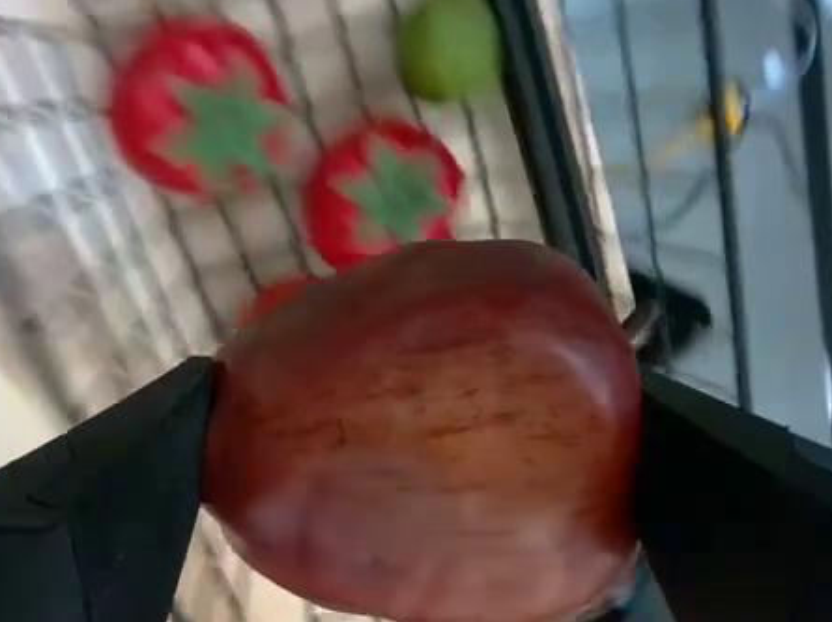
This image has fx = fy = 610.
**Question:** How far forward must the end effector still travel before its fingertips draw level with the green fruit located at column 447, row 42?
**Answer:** 17.6 centimetres in the pointing direction.

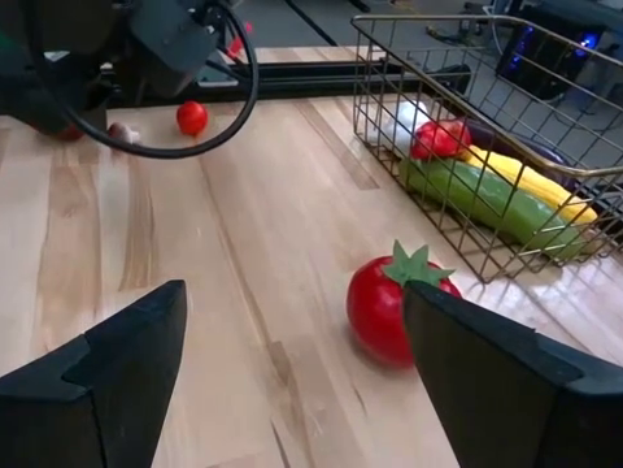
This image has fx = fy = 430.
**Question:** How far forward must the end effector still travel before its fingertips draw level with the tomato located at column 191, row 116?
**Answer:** 36.3 centimetres in the pointing direction.

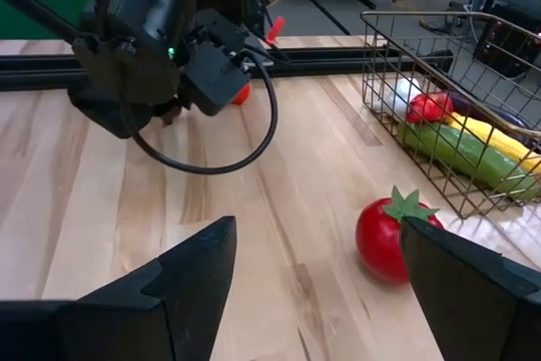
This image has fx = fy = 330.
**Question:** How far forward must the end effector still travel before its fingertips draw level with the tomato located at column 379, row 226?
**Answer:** 11.9 centimetres in the pointing direction.

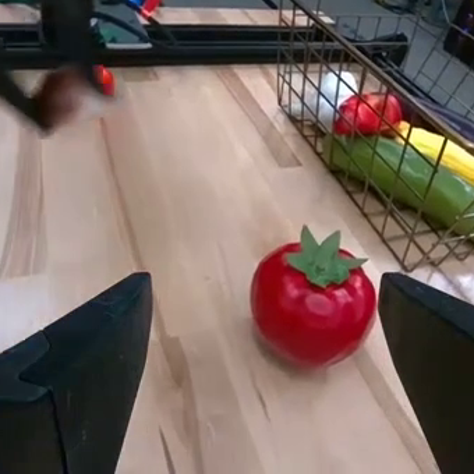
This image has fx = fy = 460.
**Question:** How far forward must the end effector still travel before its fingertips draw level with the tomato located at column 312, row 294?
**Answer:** 10.4 centimetres in the pointing direction.

